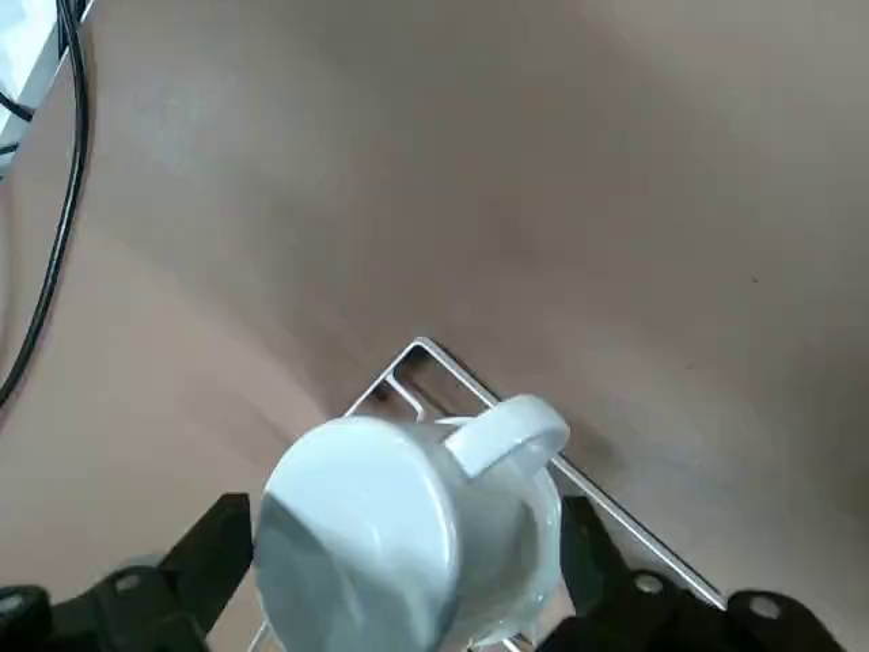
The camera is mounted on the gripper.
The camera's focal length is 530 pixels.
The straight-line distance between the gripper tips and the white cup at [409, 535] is 34 mm.
